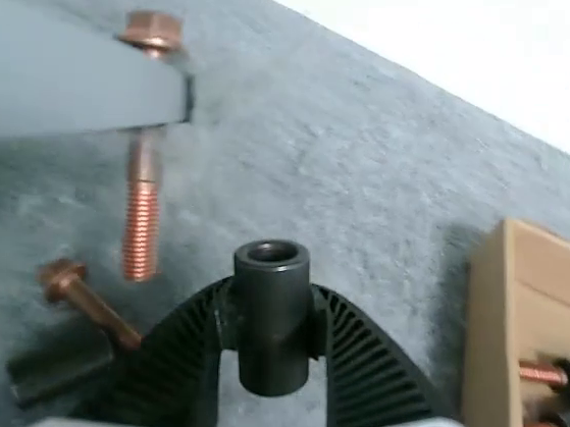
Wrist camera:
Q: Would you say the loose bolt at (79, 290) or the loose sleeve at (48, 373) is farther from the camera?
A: the loose bolt
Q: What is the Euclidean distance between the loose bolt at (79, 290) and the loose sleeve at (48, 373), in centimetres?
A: 3.6 cm
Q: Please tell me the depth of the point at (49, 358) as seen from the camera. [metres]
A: 0.173 m
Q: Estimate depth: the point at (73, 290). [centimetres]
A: 19.4 cm
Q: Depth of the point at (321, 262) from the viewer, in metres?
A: 0.248 m
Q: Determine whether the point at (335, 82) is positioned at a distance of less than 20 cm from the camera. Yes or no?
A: no
